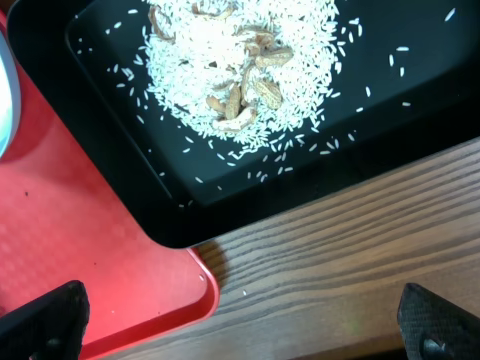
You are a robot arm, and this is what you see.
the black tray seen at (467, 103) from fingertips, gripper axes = 14 centimetres to the right, 3 centimetres up, 13 centimetres forward
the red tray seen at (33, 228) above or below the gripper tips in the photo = above
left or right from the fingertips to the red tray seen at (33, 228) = left
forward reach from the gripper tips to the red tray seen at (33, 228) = 19 centimetres
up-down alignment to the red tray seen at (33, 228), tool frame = 10 centimetres down
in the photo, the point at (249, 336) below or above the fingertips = below
